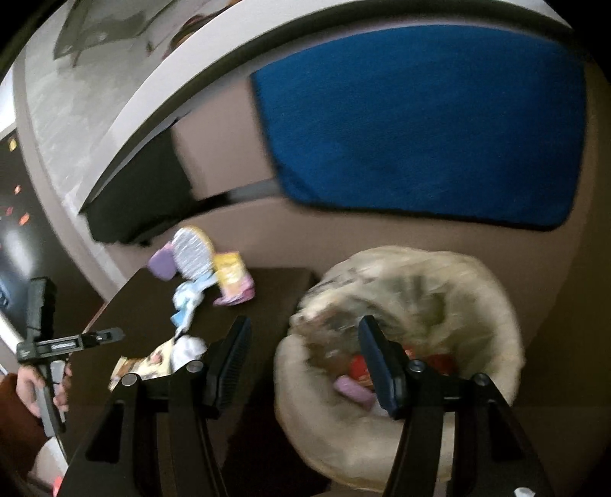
**Question:** the depth at pixel (356, 267)?
**Answer:** Approximately 27.2 cm.

**Question:** how far between pixel (243, 310) and pixel (386, 136)
**Answer:** Approximately 28.0 cm.

**Question:** Is pixel (369, 70) in front of pixel (270, 216), as seen from the camera? Write 1 for yes and 0 for no.
**Answer:** 1

**Question:** How much is the distance from pixel (270, 216) to pixel (369, 70)?
**Answer:** About 22.0 cm.

**Question:** Need the farther of pixel (253, 359) and pixel (125, 183) from the camera.
**Answer:** Farther: pixel (125, 183)

**Question:** What depth does the camera see pixel (386, 136) at?
**Answer:** The camera is 18.7 cm from pixel (386, 136).

**Question:** Tell me if pixel (243, 310) is nearer to the camera than 14 cm. Write 1 for yes and 0 for no.
**Answer:** 0

